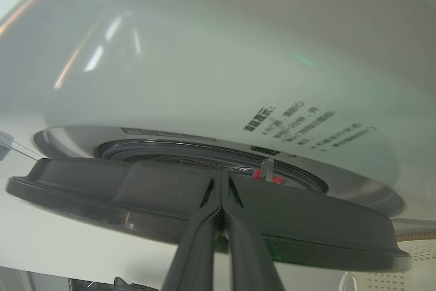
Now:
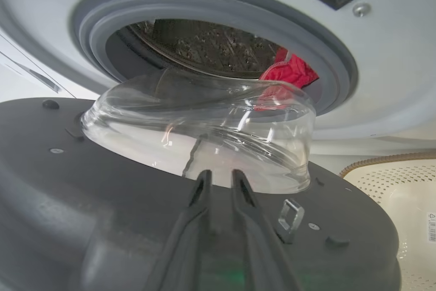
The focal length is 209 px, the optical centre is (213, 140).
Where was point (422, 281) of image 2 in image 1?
out of view
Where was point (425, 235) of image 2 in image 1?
out of view
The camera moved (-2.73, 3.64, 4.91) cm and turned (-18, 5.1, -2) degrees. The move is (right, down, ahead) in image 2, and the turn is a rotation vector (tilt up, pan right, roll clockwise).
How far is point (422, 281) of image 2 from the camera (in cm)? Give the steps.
Match in image 1: out of view, so can't triangulate
Estimated depth: about 34.9 cm
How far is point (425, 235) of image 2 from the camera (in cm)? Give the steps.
Match in image 1: out of view, so can't triangulate
Estimated depth: about 38.1 cm
